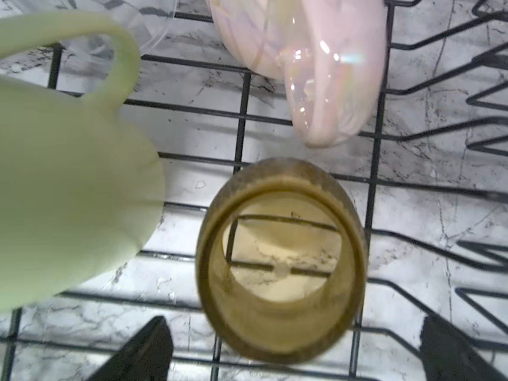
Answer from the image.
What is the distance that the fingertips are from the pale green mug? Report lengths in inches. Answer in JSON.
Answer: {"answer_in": 3.4}
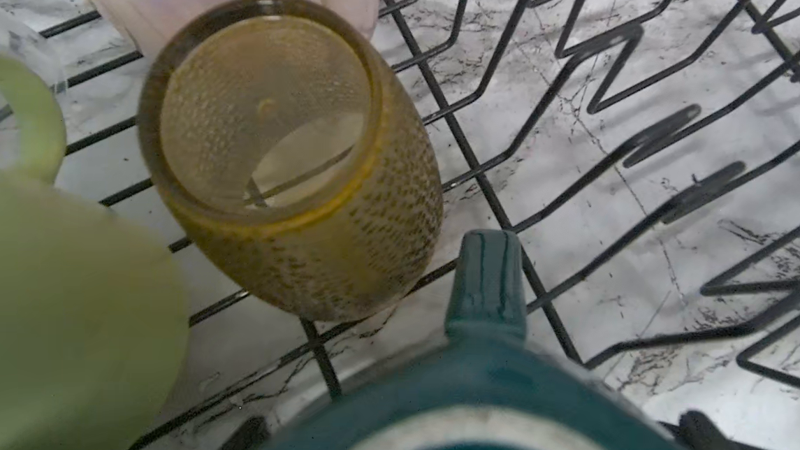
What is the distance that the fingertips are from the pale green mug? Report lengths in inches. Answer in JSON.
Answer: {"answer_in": 3.8}
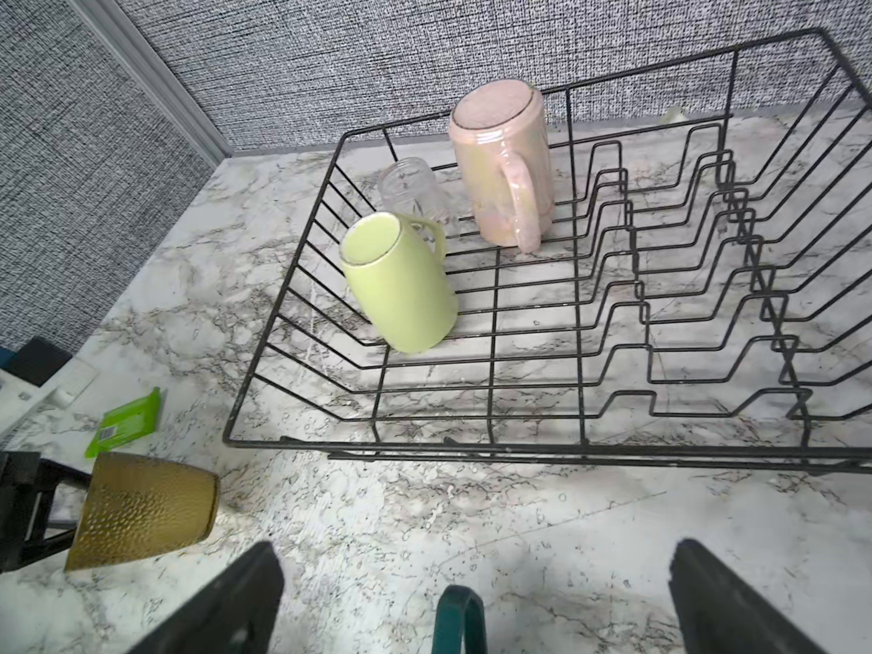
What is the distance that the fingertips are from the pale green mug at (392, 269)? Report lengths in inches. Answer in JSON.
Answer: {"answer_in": 9.7}
